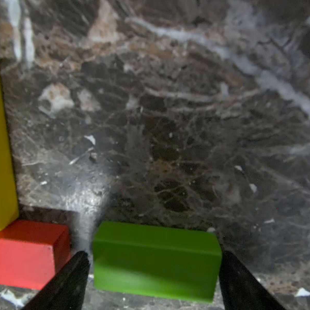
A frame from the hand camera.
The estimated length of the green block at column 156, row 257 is 5.9 cm.
